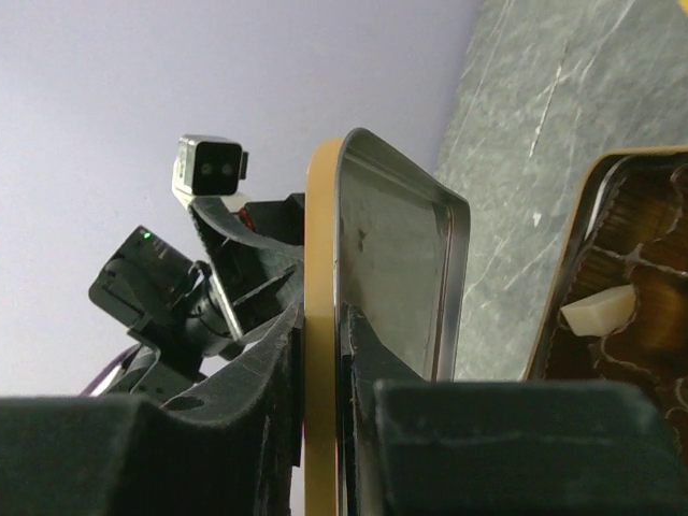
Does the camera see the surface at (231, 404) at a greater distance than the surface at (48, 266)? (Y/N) N
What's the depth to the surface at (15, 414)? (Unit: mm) approx. 33mm
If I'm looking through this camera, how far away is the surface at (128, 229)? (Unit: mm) approx. 688mm
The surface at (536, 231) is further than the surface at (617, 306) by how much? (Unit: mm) approx. 176mm
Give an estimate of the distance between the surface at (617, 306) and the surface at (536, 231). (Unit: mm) approx. 185mm
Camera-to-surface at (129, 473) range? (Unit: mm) approx. 32mm
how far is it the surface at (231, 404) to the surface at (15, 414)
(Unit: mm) approx. 43mm
